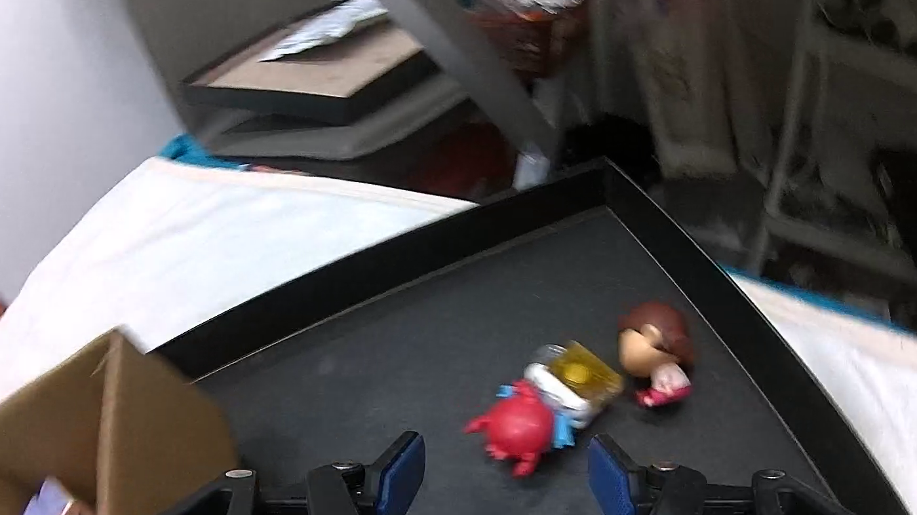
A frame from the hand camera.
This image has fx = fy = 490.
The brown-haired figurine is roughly 3.1 cm across.
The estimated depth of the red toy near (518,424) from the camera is 18.4 cm.
